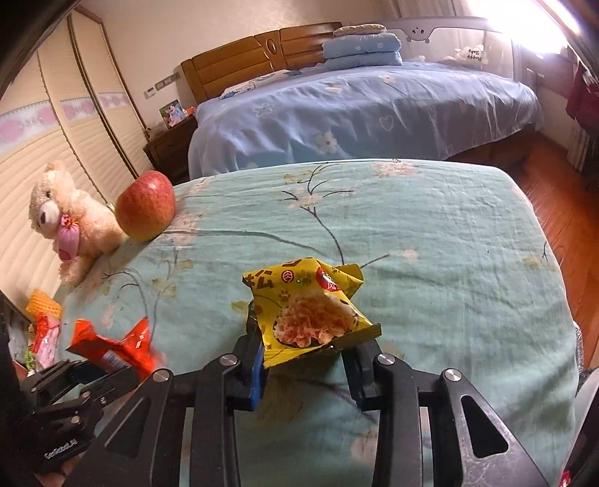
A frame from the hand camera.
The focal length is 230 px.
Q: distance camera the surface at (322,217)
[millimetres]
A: 190
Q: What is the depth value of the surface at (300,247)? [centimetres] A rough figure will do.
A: 17
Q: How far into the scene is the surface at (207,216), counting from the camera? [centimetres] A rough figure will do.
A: 24
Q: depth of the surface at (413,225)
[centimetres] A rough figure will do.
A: 16
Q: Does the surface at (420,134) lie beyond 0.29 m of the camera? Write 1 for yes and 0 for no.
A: 1
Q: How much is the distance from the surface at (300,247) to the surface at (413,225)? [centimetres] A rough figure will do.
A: 9
